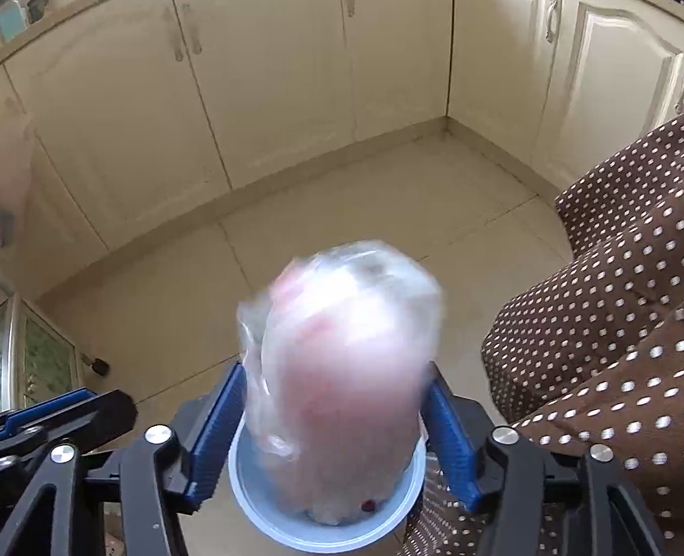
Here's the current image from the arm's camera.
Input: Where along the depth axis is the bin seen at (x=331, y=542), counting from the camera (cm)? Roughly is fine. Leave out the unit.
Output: 33
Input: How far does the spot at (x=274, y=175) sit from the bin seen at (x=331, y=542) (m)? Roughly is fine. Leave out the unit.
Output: 0.98
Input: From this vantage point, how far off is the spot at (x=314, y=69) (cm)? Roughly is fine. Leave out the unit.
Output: 85
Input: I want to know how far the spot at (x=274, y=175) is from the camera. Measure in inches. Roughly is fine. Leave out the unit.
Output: 41
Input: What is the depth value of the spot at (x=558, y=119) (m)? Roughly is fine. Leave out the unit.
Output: 0.80
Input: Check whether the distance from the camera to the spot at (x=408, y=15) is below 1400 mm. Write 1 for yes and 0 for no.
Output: 1
